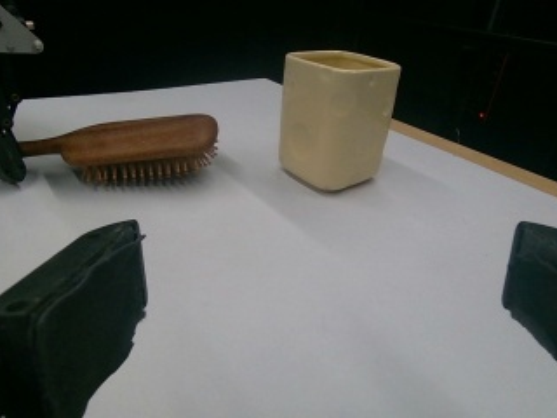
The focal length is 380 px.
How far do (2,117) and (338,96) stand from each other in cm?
27.1

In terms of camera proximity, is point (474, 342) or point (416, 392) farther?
point (474, 342)

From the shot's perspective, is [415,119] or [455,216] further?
[415,119]

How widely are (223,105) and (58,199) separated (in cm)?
30.0

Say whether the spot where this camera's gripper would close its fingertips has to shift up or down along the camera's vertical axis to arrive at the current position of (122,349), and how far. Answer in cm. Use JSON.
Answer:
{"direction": "down", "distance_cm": 2.0}

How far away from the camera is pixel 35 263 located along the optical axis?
24.1cm

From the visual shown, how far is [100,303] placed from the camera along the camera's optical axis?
0.07 meters

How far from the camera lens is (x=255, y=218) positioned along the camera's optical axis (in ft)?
0.99

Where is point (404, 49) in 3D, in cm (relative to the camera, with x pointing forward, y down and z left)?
(151.0, -64.5, -51.1)

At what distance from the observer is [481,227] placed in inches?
12.35

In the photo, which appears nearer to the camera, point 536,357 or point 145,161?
point 536,357

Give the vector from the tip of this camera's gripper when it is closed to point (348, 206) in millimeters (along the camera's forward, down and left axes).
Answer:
(216, -11, -49)

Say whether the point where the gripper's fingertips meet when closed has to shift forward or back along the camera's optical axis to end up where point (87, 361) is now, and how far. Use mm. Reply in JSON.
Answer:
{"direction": "back", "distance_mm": 46}

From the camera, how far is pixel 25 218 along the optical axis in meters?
0.28

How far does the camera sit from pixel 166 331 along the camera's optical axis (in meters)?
0.20

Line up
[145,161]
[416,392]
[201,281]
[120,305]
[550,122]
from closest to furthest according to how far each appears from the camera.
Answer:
[120,305]
[416,392]
[201,281]
[145,161]
[550,122]

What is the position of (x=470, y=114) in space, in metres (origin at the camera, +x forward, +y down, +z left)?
(1.894, -0.485, -0.983)

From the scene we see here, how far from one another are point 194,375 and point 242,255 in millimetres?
95

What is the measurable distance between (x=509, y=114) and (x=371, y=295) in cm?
187.1

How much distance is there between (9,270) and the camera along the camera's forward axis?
236 mm

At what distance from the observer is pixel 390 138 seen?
1.599ft

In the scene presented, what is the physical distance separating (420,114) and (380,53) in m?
0.31

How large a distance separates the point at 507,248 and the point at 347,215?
127mm

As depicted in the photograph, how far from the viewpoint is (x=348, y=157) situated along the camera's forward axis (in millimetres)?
329

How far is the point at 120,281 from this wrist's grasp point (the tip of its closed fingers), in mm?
57

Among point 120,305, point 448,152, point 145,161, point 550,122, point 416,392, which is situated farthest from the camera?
point 550,122

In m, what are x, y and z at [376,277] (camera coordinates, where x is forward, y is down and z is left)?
(0.251, 0.046, -0.066)
